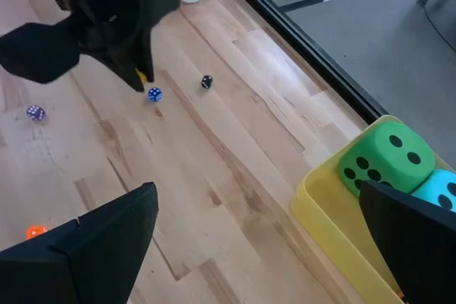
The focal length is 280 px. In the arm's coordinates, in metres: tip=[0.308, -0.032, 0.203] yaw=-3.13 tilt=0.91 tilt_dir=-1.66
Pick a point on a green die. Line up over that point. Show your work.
Green die: pixel (389, 159)
Where the gripper would land: (224, 272)
Error right in the image: about 0.176 m
Error up in the image: about 0.111 m
Image right, in the arm's axes = (cos(yaw), sin(yaw)) = (cos(-3.13), sin(-3.13)) = (-1.000, -0.012)
Image up, in the arm's axes = (-sin(yaw), cos(yaw)) = (0.012, -1.000)
Move = error right * image right + error up * image up = 0.176 * (-1.000, -0.012) + 0.111 * (0.012, -1.000) = (-0.175, -0.113) m
Goal = tip + move = (0.308, -0.032) + (-0.175, -0.113) = (0.133, -0.145) m
Length of the move = sqrt((-0.175)^2 + (-0.113)^2) = 0.208 m
Lined up before moving (within 0.02 m)? 0.208 >= 0.02, so no
